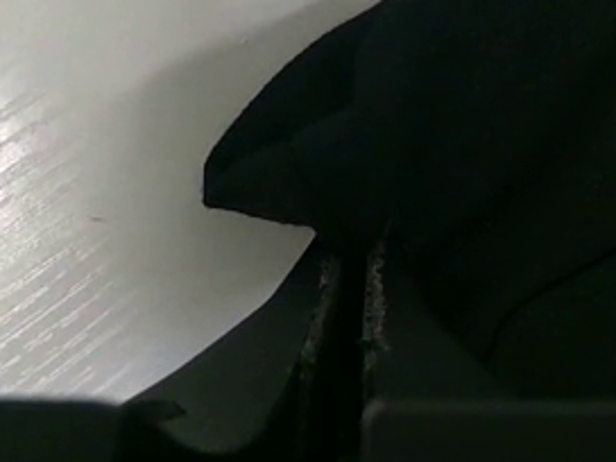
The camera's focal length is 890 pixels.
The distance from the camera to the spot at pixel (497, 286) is 15.5 centimeters.
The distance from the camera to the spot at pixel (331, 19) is 13.9 centimeters.
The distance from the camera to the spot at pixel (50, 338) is 15.2 centimeters.
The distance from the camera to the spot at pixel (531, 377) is 16.1 centimeters.
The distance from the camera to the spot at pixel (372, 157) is 14.3 centimeters.
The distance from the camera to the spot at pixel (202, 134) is 14.3 centimeters.
